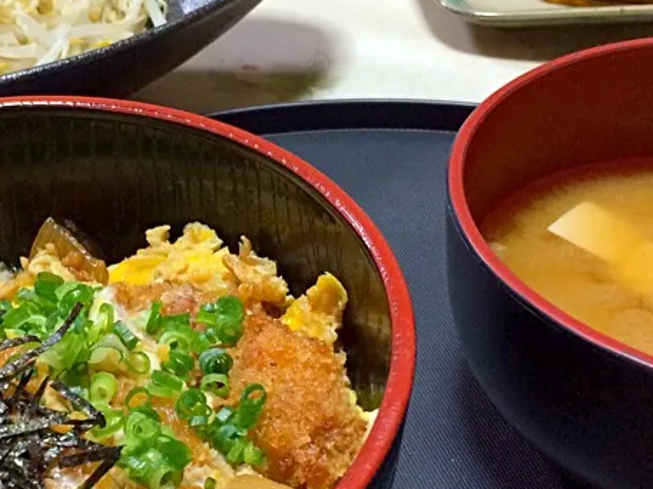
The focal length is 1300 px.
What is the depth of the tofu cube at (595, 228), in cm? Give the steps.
Edge pixels: (563, 213), (631, 251)
True size ~ 1.8 cm
Apparent size = sqrt((631 - 563)**2 + (251 - 213)**2) = 78 px
Depth = focal length * true size / apparent size = 1300 * 1.8 / 78 = 30.0 cm
